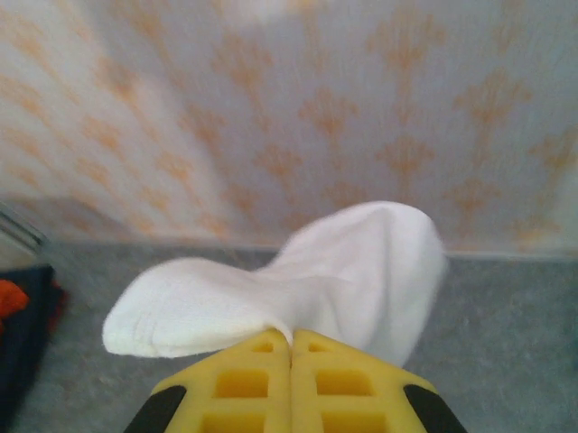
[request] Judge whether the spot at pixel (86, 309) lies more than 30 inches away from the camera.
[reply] Nope.
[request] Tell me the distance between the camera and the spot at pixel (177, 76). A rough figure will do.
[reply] 14 inches.
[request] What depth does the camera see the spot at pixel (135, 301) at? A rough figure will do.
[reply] 5 inches.
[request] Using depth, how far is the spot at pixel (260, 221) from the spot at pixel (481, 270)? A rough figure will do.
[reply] 12 inches.
